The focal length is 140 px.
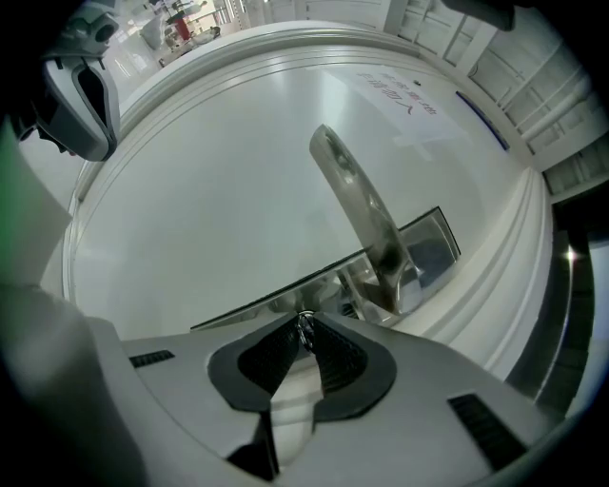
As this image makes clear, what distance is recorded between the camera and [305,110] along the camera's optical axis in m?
0.173

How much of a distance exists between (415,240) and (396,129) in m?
0.174

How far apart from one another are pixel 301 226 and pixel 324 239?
26mm

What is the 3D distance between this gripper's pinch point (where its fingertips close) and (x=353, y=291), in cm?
5.1

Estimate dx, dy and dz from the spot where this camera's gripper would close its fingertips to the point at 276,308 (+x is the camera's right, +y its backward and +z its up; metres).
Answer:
(-0.020, -0.015, -0.007)

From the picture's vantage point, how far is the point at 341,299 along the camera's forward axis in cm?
11.9

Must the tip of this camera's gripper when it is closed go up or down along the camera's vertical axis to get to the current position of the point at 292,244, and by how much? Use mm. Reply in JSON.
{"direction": "up", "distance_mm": 51}

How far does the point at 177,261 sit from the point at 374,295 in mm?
211

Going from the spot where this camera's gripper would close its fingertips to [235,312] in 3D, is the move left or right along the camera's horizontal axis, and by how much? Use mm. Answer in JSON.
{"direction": "left", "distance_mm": 63}

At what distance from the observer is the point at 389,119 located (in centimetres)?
16.8

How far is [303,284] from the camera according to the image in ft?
0.413

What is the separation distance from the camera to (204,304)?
13.0cm

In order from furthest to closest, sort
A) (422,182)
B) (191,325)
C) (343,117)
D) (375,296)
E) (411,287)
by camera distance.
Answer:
(343,117) → (422,182) → (191,325) → (375,296) → (411,287)

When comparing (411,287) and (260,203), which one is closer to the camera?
(411,287)

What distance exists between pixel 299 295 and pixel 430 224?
0.526 ft

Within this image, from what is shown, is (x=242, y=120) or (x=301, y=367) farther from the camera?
(x=242, y=120)

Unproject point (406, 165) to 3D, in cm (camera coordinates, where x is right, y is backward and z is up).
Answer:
(13.1, -15.1, 10.1)

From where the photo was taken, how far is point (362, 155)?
155 mm

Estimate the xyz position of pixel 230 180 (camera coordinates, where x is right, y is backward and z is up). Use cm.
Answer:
(-9.1, -15.5, 7.6)

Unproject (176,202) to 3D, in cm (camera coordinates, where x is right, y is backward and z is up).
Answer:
(-17.8, -15.4, 5.6)

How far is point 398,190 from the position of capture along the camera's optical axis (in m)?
0.145

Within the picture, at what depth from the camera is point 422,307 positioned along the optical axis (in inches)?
4.60

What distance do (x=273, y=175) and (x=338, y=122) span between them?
12.6 centimetres

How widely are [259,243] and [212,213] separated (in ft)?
0.232

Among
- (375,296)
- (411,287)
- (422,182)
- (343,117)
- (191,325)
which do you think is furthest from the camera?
(343,117)

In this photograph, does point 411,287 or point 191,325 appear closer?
point 411,287

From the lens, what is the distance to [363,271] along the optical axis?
0.395 feet
